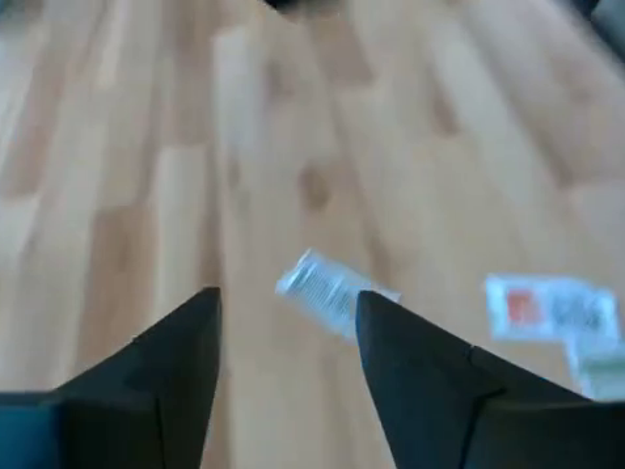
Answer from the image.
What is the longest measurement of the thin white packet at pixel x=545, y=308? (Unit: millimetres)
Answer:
67 millimetres.
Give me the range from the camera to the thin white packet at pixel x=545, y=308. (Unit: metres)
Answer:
0.23 metres.
